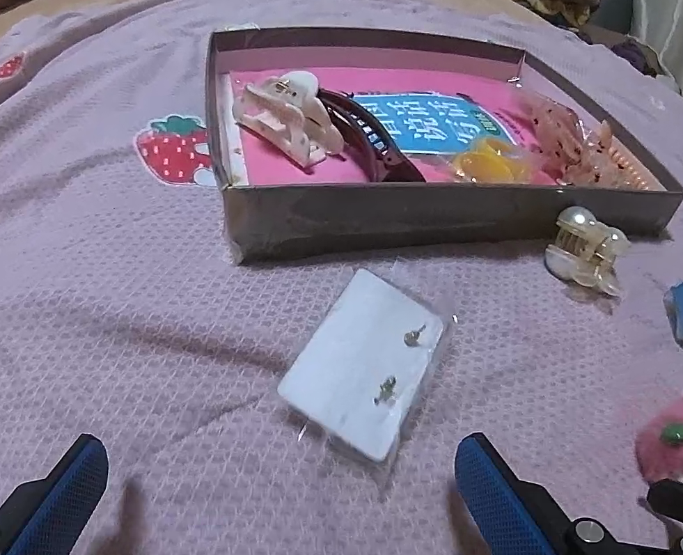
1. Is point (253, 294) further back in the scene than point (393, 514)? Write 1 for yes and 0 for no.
1
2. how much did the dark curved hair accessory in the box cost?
I can't tell its price from the photo.
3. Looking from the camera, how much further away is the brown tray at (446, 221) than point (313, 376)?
5.6 cm
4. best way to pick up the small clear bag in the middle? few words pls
Grip lightly by the edges, avoiding the studs.
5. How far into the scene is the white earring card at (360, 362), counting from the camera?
13.9 cm
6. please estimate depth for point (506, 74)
37.8 cm
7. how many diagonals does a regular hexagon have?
A regular hexagon has nine diagonals.
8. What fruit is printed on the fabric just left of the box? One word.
Strawberry
